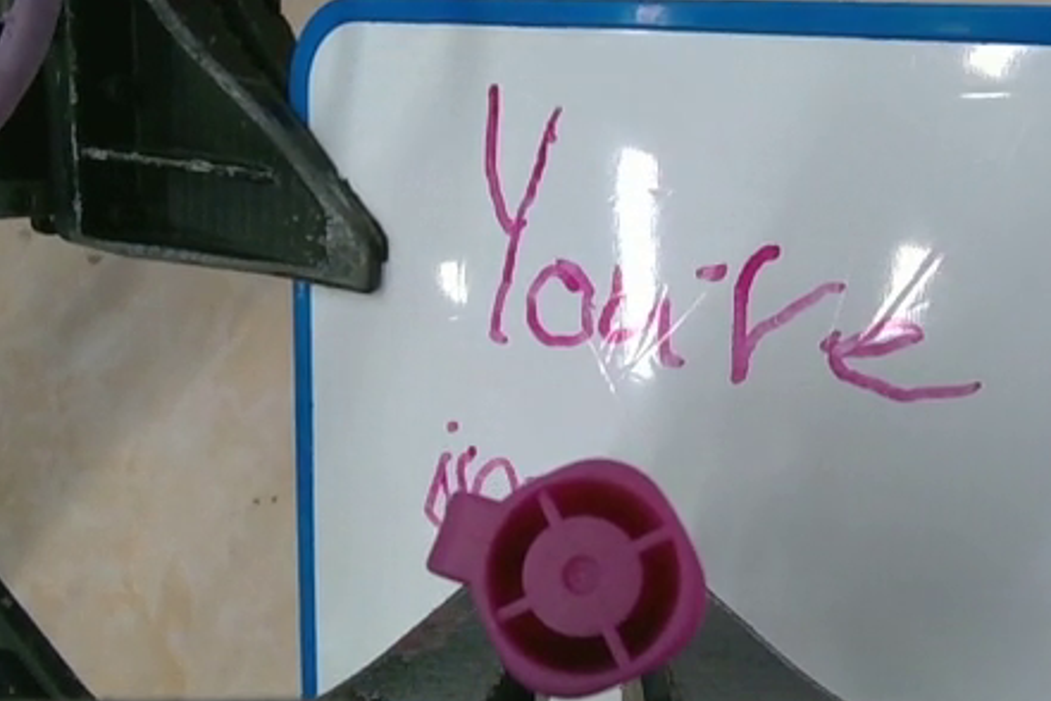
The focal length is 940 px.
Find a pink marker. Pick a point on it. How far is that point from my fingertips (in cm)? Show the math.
Where the fingertips would meet: at (596, 523), depth: about 14.9 cm
Pink marker: at (580, 568), depth: about 7.3 cm
Forward = object depth - fingertip depth = 7.3 - 14.9 = -7.6 cm
Right of the fingertips: about 0.1 cm
Down from the fingertips: about -0.7 cm
Straight-line distance = sqrt(forward^2 + right^2 + down^2) = sqrt((-7.6)^2 + 0.1^2 + (-0.7)^2) = 7.6 cm
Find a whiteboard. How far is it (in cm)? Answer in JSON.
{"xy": [971, 315], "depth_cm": 15.6}
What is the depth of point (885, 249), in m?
0.161
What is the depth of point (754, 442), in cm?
17.9
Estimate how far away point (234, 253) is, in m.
0.229
